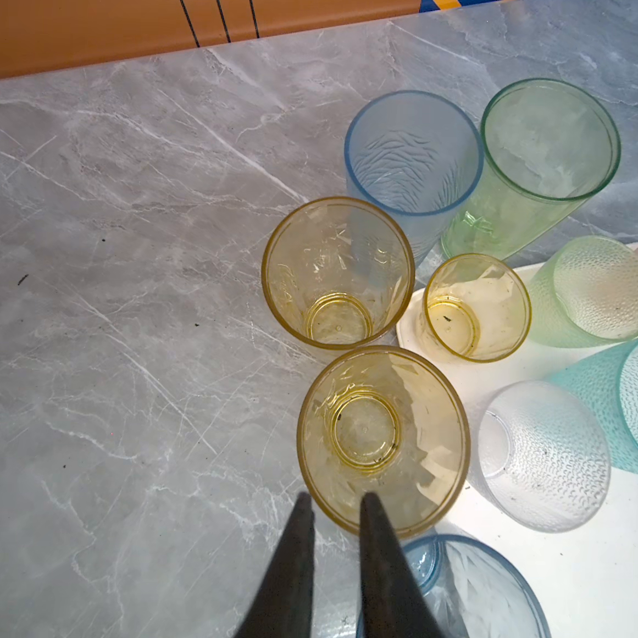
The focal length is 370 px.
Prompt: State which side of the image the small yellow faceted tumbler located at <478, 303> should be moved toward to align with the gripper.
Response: left

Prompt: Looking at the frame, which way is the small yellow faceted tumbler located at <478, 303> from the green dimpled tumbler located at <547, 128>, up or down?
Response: down

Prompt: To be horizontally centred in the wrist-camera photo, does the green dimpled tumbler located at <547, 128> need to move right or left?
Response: left

